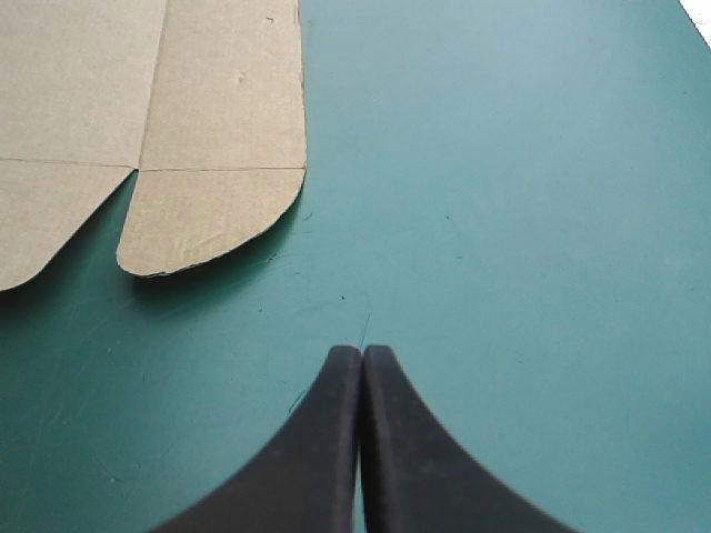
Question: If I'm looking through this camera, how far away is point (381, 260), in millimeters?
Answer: About 299 mm

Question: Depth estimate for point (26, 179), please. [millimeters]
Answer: About 312 mm

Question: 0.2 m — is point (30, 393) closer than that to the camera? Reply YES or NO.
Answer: NO

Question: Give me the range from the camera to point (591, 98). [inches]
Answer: About 15.1 in

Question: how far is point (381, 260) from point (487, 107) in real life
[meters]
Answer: About 0.147 m

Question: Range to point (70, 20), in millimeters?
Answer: About 402 mm

